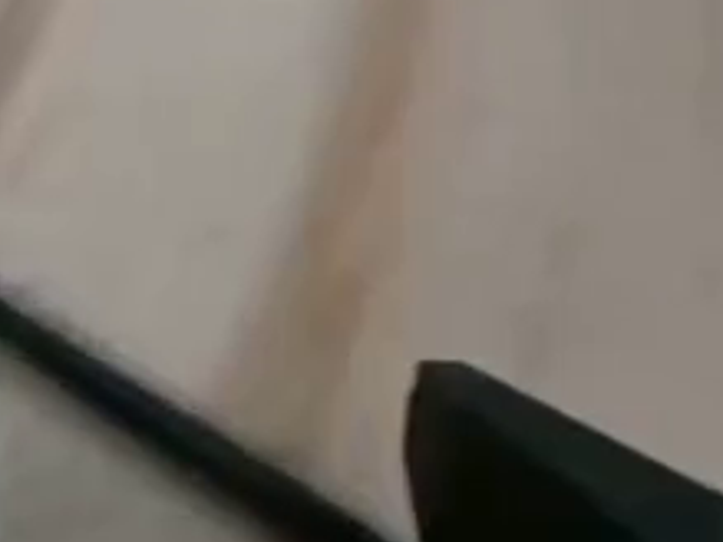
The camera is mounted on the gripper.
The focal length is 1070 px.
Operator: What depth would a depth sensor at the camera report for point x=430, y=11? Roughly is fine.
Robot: 160 mm
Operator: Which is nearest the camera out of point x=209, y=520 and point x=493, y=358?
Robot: point x=209, y=520
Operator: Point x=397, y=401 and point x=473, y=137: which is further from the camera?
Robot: point x=473, y=137
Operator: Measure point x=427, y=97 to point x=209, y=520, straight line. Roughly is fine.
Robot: 68 mm
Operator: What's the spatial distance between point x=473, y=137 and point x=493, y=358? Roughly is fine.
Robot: 32 mm
